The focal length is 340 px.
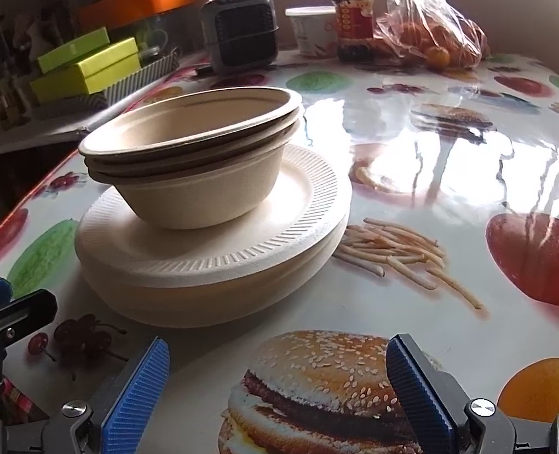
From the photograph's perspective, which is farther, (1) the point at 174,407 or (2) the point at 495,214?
(2) the point at 495,214

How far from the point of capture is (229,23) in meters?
0.439

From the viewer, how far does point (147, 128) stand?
219mm

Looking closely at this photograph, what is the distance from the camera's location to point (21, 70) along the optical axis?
0.730 metres

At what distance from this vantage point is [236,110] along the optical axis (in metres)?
0.225

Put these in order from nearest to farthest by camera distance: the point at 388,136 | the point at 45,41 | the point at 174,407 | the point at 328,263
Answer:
the point at 174,407, the point at 328,263, the point at 388,136, the point at 45,41

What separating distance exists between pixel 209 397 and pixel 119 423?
0.225 ft

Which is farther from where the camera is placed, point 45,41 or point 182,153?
point 45,41

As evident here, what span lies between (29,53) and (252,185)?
42.76 inches

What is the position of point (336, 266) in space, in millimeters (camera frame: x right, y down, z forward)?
(31, 21, 179)

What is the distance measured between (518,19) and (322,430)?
837mm

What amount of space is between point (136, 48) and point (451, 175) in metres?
0.653

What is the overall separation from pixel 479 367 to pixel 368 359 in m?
0.052

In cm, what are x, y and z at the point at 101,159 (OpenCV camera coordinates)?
(-8.2, -3.3, 13.9)

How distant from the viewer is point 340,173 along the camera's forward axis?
210 millimetres

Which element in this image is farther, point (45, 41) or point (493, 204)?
point (45, 41)

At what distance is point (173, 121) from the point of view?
0.229 metres

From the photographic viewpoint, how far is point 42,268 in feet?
0.714

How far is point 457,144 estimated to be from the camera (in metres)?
0.262

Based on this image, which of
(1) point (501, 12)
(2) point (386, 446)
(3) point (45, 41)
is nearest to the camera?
(2) point (386, 446)

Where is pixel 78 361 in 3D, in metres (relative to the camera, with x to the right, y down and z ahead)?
(-0.111, 0.072, 0.151)

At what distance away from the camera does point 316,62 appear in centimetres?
50.8

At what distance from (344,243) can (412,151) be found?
123 mm
